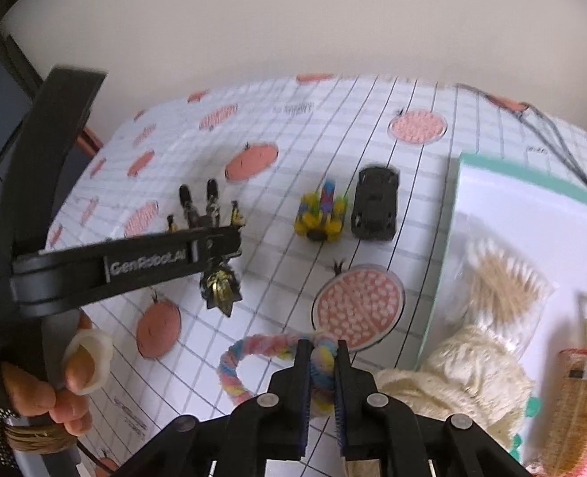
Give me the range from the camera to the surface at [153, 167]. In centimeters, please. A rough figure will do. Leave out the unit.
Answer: 42
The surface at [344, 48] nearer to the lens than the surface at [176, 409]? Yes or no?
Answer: No
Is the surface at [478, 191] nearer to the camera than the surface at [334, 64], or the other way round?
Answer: surface at [478, 191]
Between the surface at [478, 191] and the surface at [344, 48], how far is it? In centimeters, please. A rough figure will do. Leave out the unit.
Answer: 32
